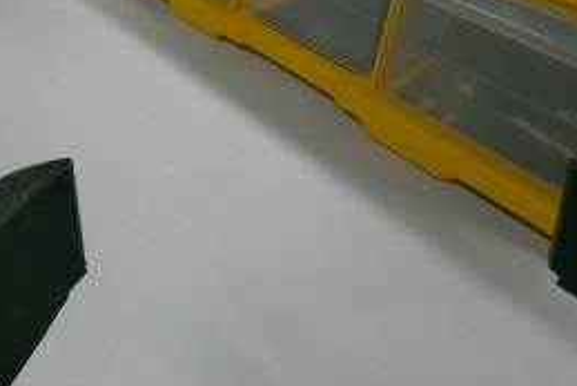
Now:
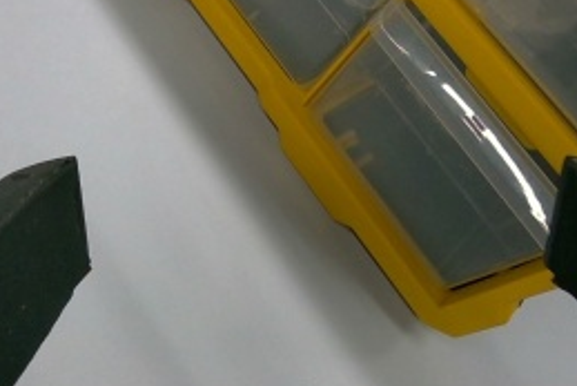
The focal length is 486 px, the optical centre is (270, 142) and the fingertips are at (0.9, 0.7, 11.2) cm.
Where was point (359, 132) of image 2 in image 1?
[436, 98]
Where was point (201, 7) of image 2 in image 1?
[266, 51]
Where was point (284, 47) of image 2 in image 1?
[342, 51]
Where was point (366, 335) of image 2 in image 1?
[503, 269]
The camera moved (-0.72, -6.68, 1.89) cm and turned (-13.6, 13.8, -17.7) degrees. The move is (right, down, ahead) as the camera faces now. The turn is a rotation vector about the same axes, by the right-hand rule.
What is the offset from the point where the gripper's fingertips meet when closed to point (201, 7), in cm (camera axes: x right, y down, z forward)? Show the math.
Match in image 1: (266, 51)
Lens distortion: small
Without the rotation = (266, 51) rotated by (13.6, -13.8, 17.7) degrees = (193, -95)
Shift in y = -95 - 7 = -102 px
Pixels from centre = -95 - 142 = -237 px
Depth = (focal length × move down - pixels from centre × move ahead) / shift = (486 × (-6.68) - (-237) × 1.89) / (-102) = (-3246.48 - (-447.93)) / (-102) = -2798.55 / (-102) = 27.4 cm
Right of the camera = (x - centre x) × depth / focal length = (201 - 270) × 27.4 / 486 = -3.9 cm
Down from the camera = (y - centre y) × depth / focal length = (7 - 142) × 27.4 / 486 = -7.6 cm
From the fingertips = (right, down, depth) - fingertips = (-3.9, -7.6, 27.4) - (0.9, 0.7, 11.2) = (-4.8, -8.3, 16.2) cm
Would closing now pinch that exact spot? no
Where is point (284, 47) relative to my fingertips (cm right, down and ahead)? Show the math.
Match in image 1: (342, 51)
Lens distortion: small
Without the rotation = (342, 51) rotated by (13.6, -13.8, 17.7) degrees = (271, -63)
Shift in y = -63 - 47 = -110 px
Pixels from centre = -63 - 142 = -205 px
Depth = (focal length × move down - pixels from centre × move ahead) / shift = (486 × (-6.68) - (-205) × 1.89) / (-110) = (-3246.48 - (-387.45)) / (-110) = -2859.03 / (-110) = 26.0 cm
Right of the camera = (x - centre x) × depth / focal length = (284 - 270) × 26.0 / 486 = 0.7 cm
Down from the camera = (y - centre y) × depth / focal length = (47 - 142) × 26.0 / 486 = -5.1 cm
From the fingertips = (right, down, depth) - fingertips = (0.7, -5.1, 26.0) - (0.9, 0.7, 11.2) = (-0.2, -5.8, 14.8) cm
Would closing now pinch that exact spot? no
